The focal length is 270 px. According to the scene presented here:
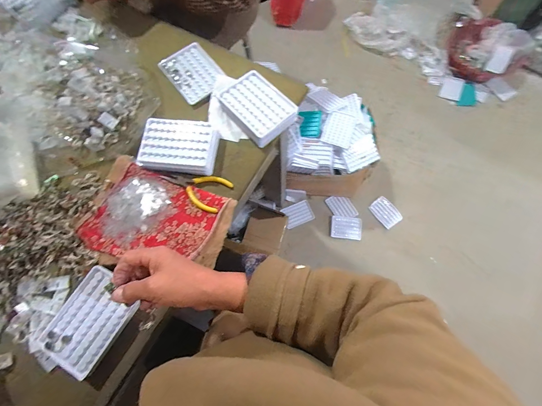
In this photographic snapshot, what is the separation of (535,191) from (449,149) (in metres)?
0.469

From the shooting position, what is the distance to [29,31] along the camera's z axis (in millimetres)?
426

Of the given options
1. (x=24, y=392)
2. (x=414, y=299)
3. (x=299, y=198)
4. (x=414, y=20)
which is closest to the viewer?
(x=414, y=299)

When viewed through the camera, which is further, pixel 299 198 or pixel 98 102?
pixel 299 198

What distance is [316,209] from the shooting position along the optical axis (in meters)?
1.168

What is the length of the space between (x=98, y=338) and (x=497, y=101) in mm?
1757

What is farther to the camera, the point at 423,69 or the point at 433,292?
the point at 423,69

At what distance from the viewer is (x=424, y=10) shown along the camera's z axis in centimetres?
128.4

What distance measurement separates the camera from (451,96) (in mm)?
1298

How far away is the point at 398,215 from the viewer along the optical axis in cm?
115.7

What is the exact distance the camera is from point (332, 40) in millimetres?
1327

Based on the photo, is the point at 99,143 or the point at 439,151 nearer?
the point at 99,143

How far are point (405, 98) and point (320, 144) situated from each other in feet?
2.505

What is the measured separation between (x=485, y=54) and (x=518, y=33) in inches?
6.05

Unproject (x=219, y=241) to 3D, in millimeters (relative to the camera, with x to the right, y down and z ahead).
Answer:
(-84, 64, 447)

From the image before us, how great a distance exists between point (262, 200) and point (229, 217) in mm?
715

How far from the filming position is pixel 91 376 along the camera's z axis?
1.295 ft

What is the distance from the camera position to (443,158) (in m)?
1.231

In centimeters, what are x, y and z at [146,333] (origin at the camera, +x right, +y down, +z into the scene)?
(-19.0, 19.9, 41.8)

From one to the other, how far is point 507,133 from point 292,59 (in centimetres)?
108.6

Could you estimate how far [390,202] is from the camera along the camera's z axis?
1.177m

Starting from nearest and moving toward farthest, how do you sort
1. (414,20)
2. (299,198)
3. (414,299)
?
(414,299) < (299,198) < (414,20)

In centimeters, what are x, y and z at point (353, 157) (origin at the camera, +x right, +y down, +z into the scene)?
(28.0, -15.5, 89.4)
